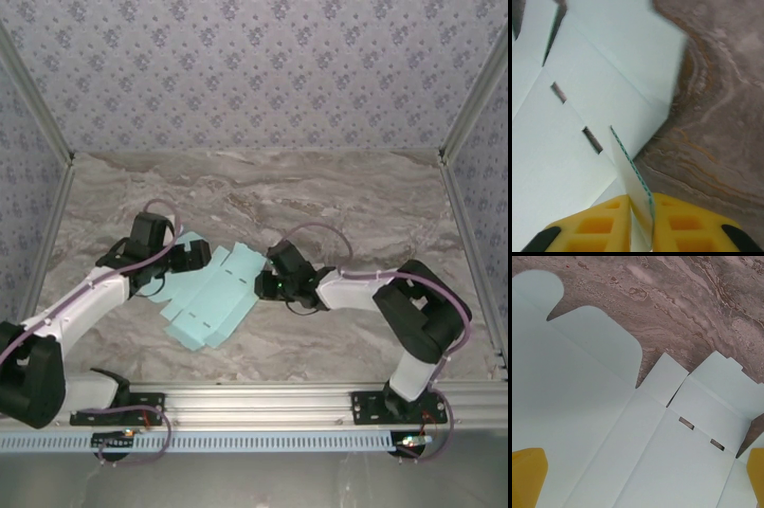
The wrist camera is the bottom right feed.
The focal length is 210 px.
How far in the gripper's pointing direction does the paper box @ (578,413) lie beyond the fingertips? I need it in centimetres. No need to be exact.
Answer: 9cm.
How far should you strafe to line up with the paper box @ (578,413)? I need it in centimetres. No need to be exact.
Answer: Left 6cm.
